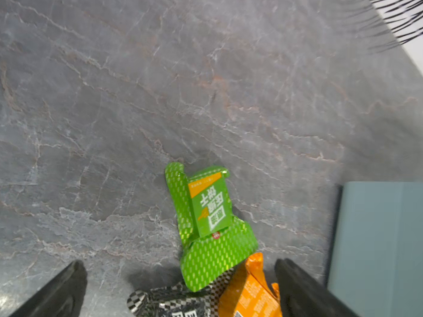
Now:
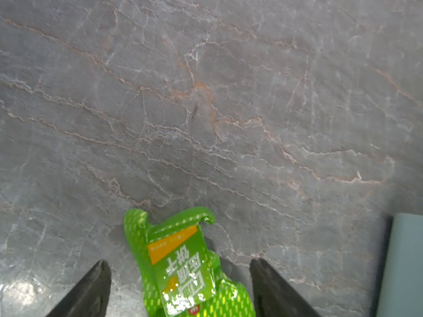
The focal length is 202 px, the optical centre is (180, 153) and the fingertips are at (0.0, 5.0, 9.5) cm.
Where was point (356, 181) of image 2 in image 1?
[320, 159]
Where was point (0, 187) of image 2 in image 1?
[76, 137]
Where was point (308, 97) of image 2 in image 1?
[288, 95]
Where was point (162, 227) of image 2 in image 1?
[194, 175]
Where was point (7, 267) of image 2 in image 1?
[80, 199]
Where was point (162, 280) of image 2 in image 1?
[197, 209]
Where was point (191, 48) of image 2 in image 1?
[212, 51]
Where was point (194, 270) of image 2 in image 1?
[218, 204]
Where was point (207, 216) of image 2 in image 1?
[225, 170]
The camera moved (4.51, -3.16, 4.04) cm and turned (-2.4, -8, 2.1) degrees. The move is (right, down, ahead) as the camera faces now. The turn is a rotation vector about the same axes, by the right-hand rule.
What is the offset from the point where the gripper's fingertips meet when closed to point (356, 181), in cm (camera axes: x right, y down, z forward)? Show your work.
Same point in image 1: (320, 159)
Lens distortion: small
Without the rotation = (320, 159) rotated by (2.4, 8, -2.1) degrees = (367, 144)
Parallax in y = 144 - 181 = -37 px
Pixels from centre = 144 - 153 = -9 px
Depth = (focal length * move down - pixels from centre * move ahead) / parallax = (202 * (-3.16) - (-9) * 4.04) / (-37) = (-638.32 - (-36.36)) / (-37) = -601.96 / (-37) = 16.3 cm
Right of the camera ≈ 14.3 cm
Down from the camera ≈ 2.1 cm
From the fingertips = (right, down, depth) - fingertips = (14.3, 2.1, 16.3) - (0.0, 5.0, 9.5) = (14.3, -2.9, 6.8) cm
Between the fingers? no
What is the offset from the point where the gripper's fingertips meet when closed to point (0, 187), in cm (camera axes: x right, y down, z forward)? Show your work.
Same point in image 1: (76, 137)
Lens distortion: small
Without the rotation = (76, 137) rotated by (2.4, 8, -2.1) degrees = (109, 133)
Parallax in x = 109 - 0 = 109 px
Pixels from centre = 109 - 180 = -71 px
Depth = (focal length * move right - pixels from centre * move ahead) / parallax = (202 * 4.51 - (-71) * 4.04) / 109 = (911.02 - (-286.84)) / 109 = 1197.86 / 109 = 11.0 cm
Right of the camera ≈ -9.8 cm
Down from the camera ≈ 1.7 cm
From the fingertips = (right, down, depth) - fingertips = (-9.8, 1.7, 11.0) - (0.0, 5.0, 9.5) = (-9.8, -3.3, 1.5) cm
Between the fingers? no
